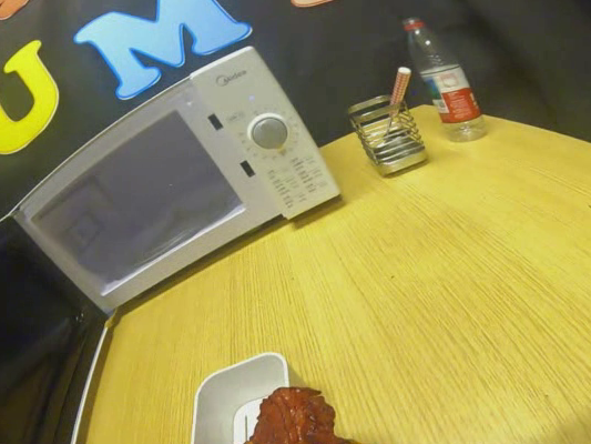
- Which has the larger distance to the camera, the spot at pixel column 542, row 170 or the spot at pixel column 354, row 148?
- The spot at pixel column 354, row 148.
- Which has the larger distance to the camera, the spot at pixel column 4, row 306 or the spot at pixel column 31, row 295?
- The spot at pixel column 31, row 295.
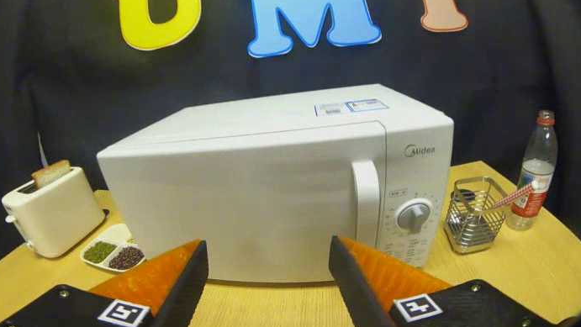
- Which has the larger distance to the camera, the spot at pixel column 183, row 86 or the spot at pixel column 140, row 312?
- The spot at pixel column 183, row 86.
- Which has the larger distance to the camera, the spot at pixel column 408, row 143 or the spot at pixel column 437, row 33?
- The spot at pixel column 437, row 33.
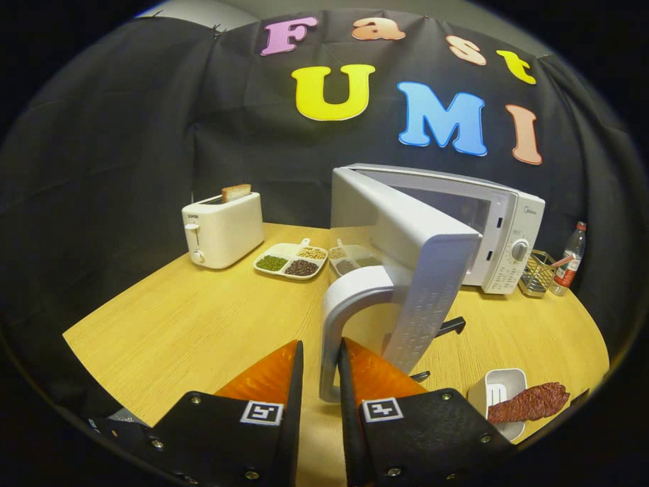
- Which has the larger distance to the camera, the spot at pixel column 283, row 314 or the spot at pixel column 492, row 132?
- The spot at pixel column 492, row 132.
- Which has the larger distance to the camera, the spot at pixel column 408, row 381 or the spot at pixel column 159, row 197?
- The spot at pixel column 159, row 197.
